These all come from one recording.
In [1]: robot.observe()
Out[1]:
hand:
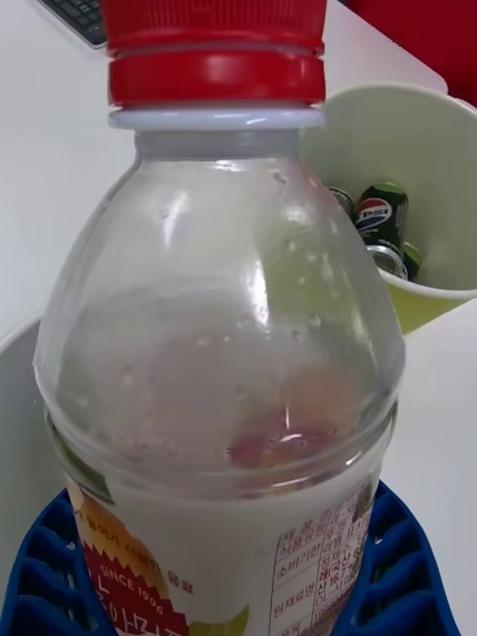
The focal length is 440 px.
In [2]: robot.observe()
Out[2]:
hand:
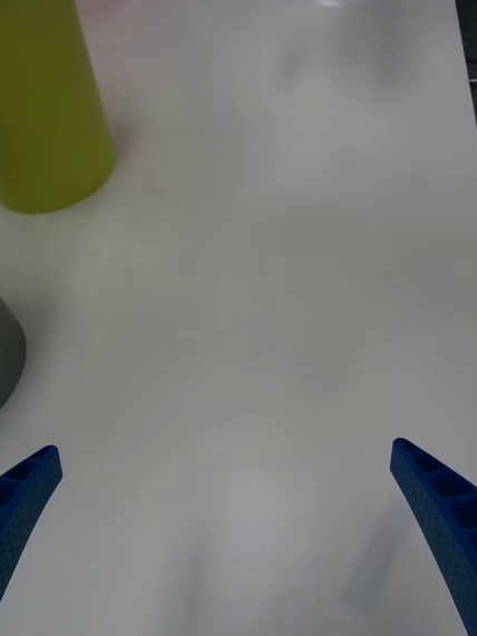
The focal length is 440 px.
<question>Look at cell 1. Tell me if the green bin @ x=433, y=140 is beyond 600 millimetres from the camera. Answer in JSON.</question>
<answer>{"result": false}</answer>
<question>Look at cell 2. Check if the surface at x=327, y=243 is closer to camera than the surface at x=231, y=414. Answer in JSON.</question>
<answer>{"result": false}</answer>
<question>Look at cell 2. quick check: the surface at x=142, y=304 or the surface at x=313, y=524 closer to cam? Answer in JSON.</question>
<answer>{"result": "surface at x=313, y=524"}</answer>
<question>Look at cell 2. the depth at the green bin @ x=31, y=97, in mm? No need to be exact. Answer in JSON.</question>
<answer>{"result_mm": 396}</answer>
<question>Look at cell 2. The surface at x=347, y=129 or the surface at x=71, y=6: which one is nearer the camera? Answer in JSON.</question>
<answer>{"result": "surface at x=71, y=6"}</answer>
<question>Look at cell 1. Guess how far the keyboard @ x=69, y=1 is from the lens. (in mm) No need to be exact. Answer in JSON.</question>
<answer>{"result_mm": 675}</answer>
